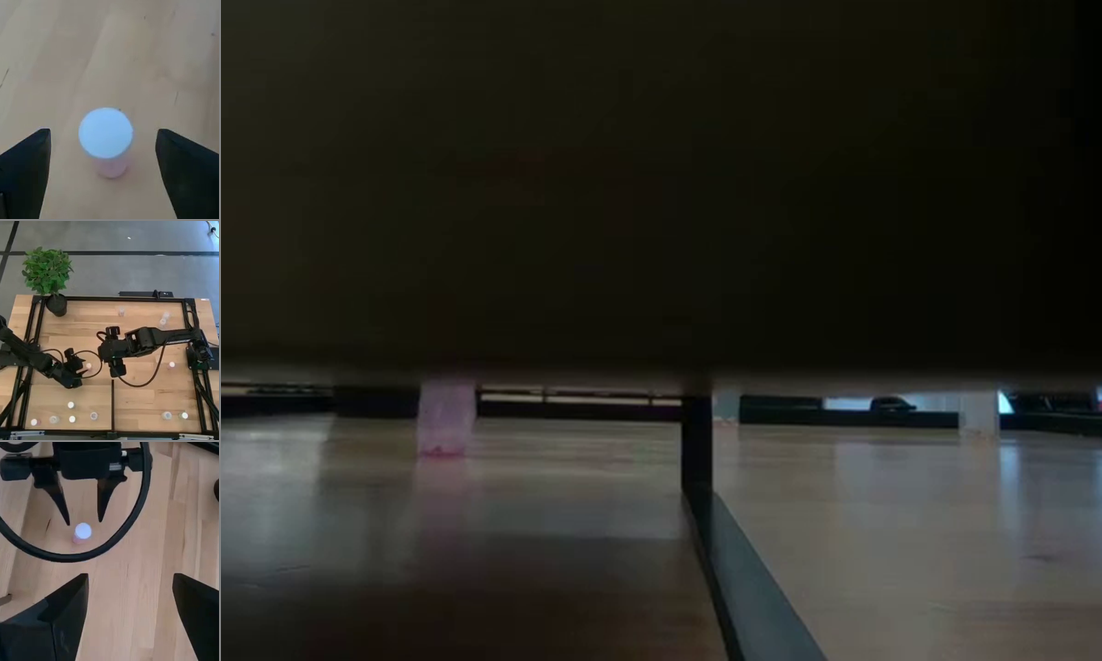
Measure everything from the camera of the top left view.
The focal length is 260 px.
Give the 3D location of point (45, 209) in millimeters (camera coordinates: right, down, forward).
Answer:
(-43, 66, 172)

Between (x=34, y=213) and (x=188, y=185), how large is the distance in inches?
1.98

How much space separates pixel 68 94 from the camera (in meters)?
0.21

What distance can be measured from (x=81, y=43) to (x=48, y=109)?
0.07 m

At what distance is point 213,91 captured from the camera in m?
0.20

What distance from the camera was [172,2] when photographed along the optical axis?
0.804 feet

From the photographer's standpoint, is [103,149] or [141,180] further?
[141,180]

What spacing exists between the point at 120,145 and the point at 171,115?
0.08m

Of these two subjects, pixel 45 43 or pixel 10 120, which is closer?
pixel 10 120

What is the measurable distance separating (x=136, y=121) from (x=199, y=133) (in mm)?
44

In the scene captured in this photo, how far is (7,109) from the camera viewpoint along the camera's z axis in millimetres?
204

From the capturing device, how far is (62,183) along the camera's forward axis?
0.18 m

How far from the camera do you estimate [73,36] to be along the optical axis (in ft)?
0.77

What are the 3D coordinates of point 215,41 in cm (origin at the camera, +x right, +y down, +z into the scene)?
(8.6, -5.6, 22.4)

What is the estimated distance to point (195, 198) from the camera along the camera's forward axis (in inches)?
3.21

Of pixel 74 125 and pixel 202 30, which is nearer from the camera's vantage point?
pixel 74 125

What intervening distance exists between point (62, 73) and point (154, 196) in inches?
4.62

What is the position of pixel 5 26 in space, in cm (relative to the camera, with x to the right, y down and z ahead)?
(-10.2, -8.0, 24.2)

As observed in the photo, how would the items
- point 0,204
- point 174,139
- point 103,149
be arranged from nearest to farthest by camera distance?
1. point 0,204
2. point 174,139
3. point 103,149

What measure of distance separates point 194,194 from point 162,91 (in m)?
0.13

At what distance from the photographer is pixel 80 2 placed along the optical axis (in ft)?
0.82

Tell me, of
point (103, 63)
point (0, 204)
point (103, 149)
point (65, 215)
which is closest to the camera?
point (0, 204)

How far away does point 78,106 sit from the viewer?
0.667 ft
